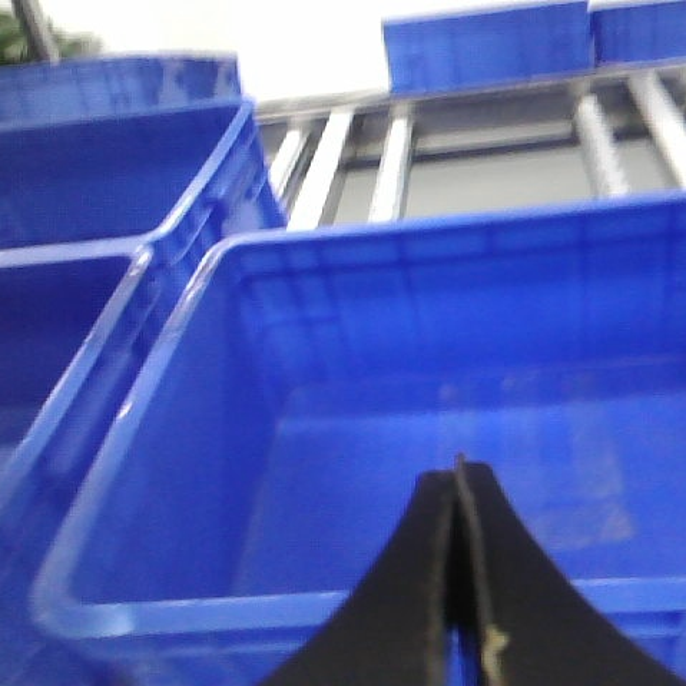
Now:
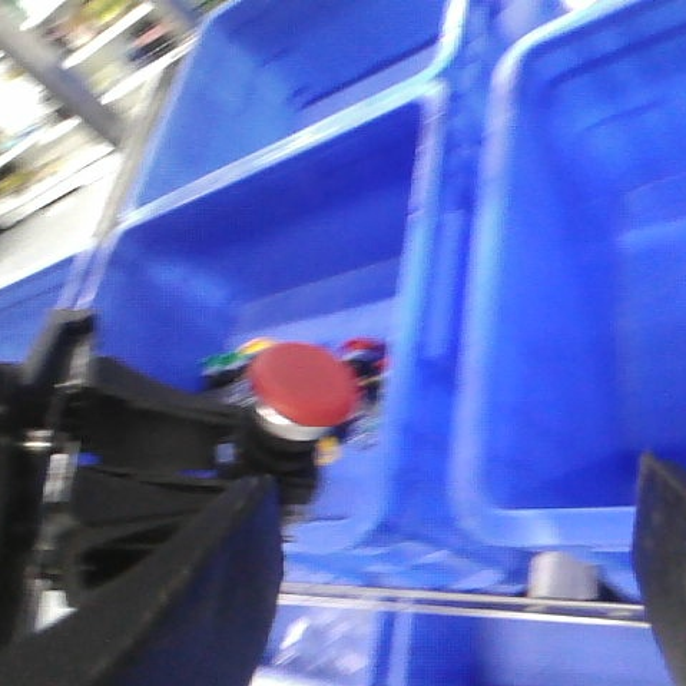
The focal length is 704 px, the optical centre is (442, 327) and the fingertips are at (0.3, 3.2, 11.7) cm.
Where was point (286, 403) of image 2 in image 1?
out of view
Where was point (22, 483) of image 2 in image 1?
out of view
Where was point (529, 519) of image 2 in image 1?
[109, 612]
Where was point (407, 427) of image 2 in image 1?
out of view
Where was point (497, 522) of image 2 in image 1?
[75, 615]
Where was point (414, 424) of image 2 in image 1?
[7, 534]
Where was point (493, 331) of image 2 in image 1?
[128, 449]
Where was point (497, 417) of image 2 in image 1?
[105, 527]
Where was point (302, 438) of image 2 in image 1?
out of view
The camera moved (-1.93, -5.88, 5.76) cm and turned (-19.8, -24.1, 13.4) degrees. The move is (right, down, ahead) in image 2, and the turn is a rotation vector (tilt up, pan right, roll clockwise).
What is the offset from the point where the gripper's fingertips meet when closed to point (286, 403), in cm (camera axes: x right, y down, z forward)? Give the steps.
Match in image 1: out of view, so can't triangulate
Estimated depth ≈ 22.8 cm
Right of the camera = (x - centre x) * depth / focal length = (286 - 442) * 22.8 / 704 = -5.1 cm
Down from the camera = (y - centre y) * depth / focal length = (403 - 327) * 22.8 / 704 = 2.5 cm
Offset = (right, down, depth) - fingertips = (-5.1, 2.5, 22.8) - (0.3, 3.2, 11.7) = (-5.4, -0.7, 11.1) cm
Would closing now pinch that exact spot? no
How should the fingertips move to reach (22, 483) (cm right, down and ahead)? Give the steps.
Match in image 1: out of view, so can't triangulate
Estimated depth ≈ 22.4 cm
Right of the camera ≈ -13.2 cm
Down from the camera ≈ 4.9 cm
Offset = (right, down, depth) - fingertips = (-13.2, 4.9, 22.4) - (0.3, 3.2, 11.7) = (-13.5, 1.7, 10.7) cm
Would closing now pinch that exact spot? no
